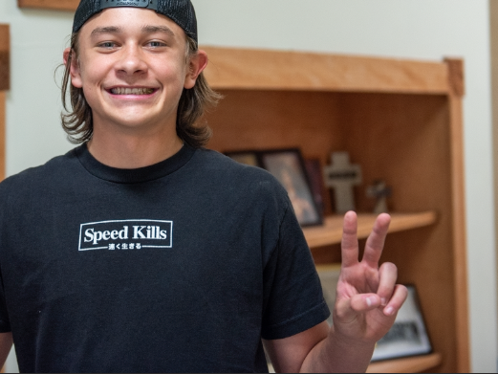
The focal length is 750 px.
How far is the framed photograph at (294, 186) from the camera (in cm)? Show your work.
Endpoints: (277, 149), (304, 226)
Actual size ≈ 25.5 cm
Size in the image = √((304 - 277)² + (226 - 149)²) = 82 px
Depth = focal length × actual size / size in the image = 750 × 25.5 / 82 = 233.2 cm
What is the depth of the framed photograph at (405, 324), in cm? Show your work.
Endpoints: (407, 284), (407, 357)
Actual size ≈ 23.5 cm
Size in the image = 357 - 284 = 73 px
Depth = focal length × actual size / size in the image = 750 × 23.5 / 73 = 241.4 cm
